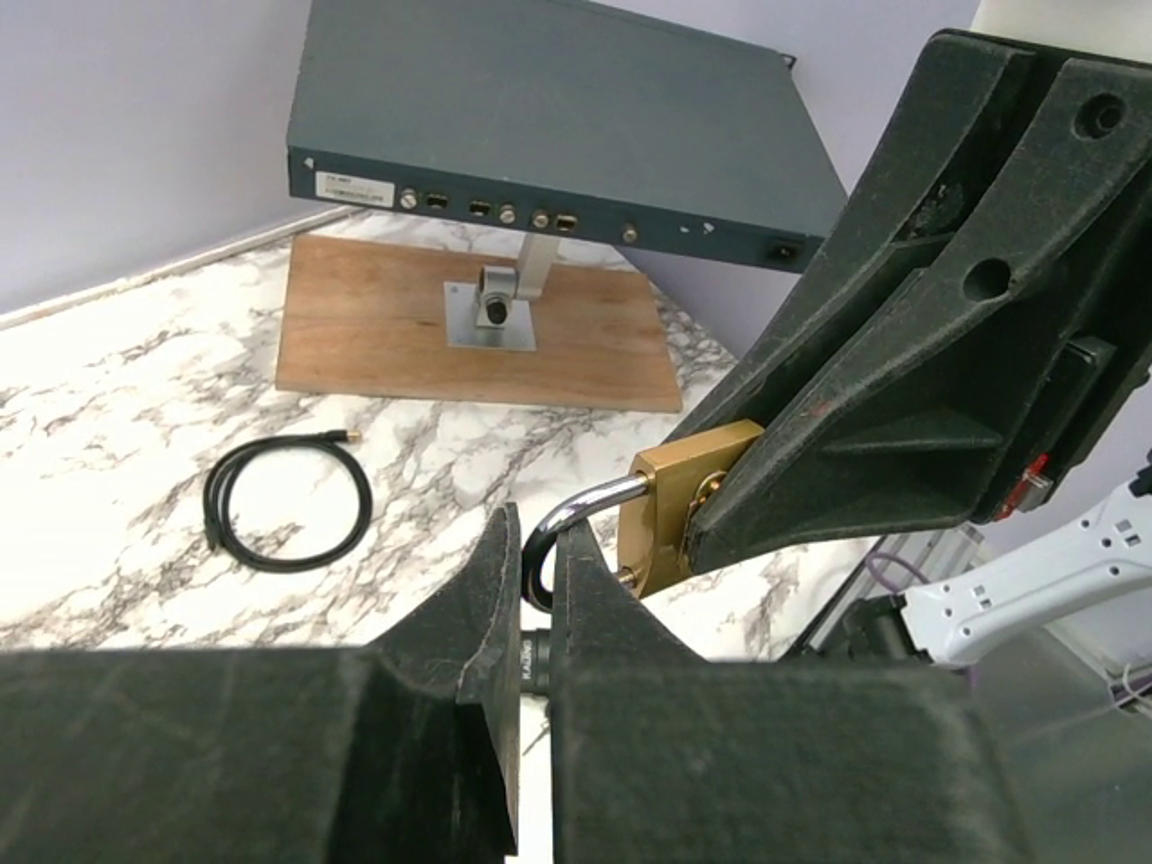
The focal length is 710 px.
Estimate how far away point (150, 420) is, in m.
0.64
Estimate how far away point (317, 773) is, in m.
0.03
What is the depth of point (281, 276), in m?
0.78
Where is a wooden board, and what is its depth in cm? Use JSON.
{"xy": [405, 328], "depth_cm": 77.1}
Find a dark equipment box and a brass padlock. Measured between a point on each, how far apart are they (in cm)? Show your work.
Dark equipment box: pixel (540, 128), depth ≈ 52.3 cm
Brass padlock: pixel (693, 504), depth ≈ 14.8 cm
Difference in the image plane ≈ 25.2 cm
Depth difference = 52.3 - 14.8 = 37.5 cm
Total distance = √(difference in the image plane² + depth difference²) = √(25.2² + 37.5²) = 45.2 cm
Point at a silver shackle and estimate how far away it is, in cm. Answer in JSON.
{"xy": [580, 513], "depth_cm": 13.7}
